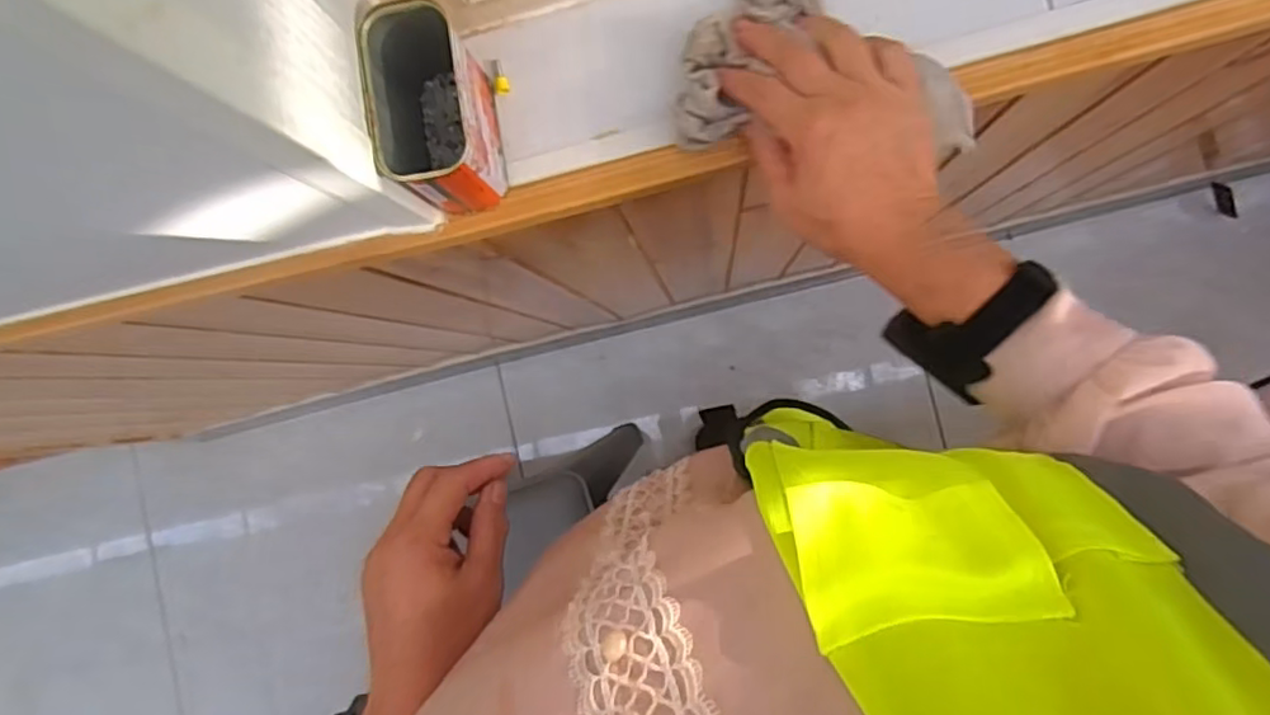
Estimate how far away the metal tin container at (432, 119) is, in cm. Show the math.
Edges: (413, 0), (447, 213)
Physical span: about 12.9 cm
Span in the image = sqrt((447 - 413)^2 + (213 - 0)^2) = 216 px
Focal length: about 750 px
Depth = focal length * physical span / span in the image = 750 * 12.9 / 216 = 44.8 cm
